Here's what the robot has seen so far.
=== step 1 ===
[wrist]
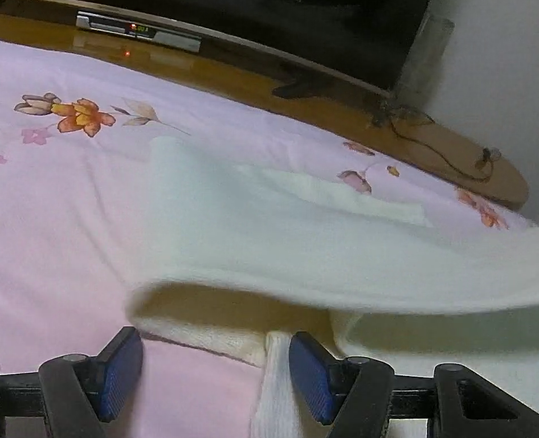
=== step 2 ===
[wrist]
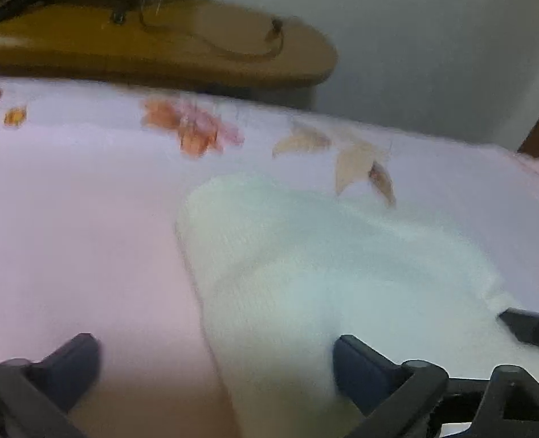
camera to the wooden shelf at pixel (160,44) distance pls ~57.7 centimetres
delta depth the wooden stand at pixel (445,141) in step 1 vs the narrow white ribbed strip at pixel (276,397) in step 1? ~80.0 centimetres
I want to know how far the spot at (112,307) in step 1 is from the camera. ~15.3 centimetres
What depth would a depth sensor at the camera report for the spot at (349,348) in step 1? ~16.9 centimetres
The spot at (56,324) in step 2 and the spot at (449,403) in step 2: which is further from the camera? The spot at (56,324) in step 2
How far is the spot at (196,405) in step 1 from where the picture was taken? ~13.2 centimetres
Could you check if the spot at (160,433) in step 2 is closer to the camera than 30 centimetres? Yes
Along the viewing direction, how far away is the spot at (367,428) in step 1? ~7.4 centimetres
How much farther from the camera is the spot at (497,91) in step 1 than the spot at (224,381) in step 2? 86.9 centimetres
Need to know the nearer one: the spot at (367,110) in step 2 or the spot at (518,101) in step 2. The spot at (367,110) in step 2
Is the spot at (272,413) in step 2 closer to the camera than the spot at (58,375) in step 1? No
